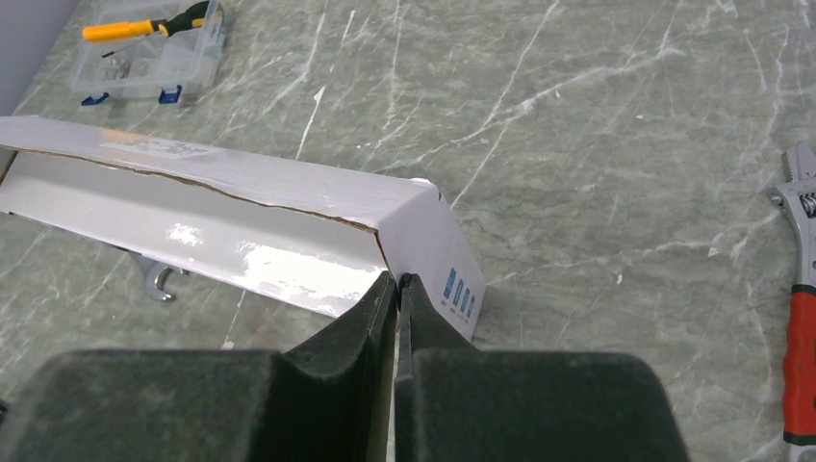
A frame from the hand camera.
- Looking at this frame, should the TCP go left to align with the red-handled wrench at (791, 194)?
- nope
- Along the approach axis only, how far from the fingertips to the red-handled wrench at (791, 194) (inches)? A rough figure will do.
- 6 inches
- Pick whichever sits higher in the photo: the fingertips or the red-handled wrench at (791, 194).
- the red-handled wrench at (791, 194)
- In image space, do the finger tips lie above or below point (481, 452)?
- above
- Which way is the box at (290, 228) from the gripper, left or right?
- left
